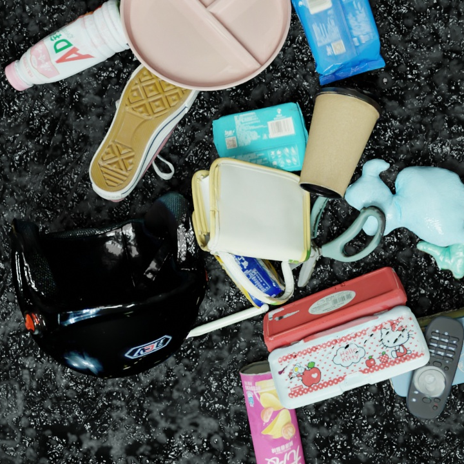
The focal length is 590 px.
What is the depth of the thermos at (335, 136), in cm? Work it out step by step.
Edges: (354, 89), (309, 191)
Real size across the view ≈ 14.6 cm
Size in pixels = √((354 − 309)² + (191 − 89)²) = 111 px
Distance = focal length × real size ÷ size in pixels = 590 × 14.6 ÷ 111 = 77.6 cm
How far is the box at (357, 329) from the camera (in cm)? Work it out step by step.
Edges: (270, 369), (416, 317)
Real size across the view ≈ 20.5 cm
Size in pixels = √((416 − 270)² + (369 − 317)²) = 155 px
Distance = focal length × real size ÷ size in pixels = 590 × 20.5 ÷ 155 = 78.0 cm
